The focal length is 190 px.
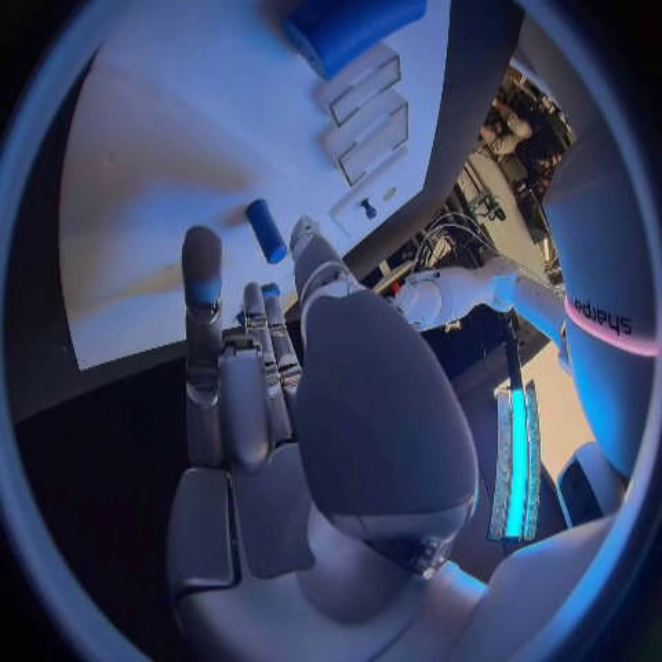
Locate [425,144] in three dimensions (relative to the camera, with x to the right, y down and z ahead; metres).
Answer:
(0.127, -0.191, 0.174)

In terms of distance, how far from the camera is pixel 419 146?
0.573 feet

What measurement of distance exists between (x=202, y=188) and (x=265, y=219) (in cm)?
4.8

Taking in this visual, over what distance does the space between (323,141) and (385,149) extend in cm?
5.9

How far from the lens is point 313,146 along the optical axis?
11.5 centimetres

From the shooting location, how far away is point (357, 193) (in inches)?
7.65

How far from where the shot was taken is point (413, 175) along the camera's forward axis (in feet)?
0.76

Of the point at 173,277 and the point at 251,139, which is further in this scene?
the point at 173,277

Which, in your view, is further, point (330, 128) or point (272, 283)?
point (272, 283)

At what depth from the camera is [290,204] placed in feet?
0.51

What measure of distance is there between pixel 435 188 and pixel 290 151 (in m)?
0.38

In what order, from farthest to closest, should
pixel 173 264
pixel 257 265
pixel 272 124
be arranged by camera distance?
pixel 257 265 → pixel 173 264 → pixel 272 124

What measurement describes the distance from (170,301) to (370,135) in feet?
0.70

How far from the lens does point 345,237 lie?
0.959 feet

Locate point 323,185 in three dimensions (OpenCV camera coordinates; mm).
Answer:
(-4, -112, 160)

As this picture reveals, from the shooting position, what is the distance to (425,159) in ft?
0.68

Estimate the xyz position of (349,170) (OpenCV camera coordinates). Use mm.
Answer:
(19, -108, 135)

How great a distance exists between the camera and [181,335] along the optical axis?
0.21 metres

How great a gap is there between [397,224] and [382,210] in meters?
0.15

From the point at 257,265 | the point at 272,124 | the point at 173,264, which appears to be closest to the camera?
the point at 272,124

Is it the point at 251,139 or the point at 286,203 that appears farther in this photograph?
the point at 286,203

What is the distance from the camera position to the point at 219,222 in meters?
0.12
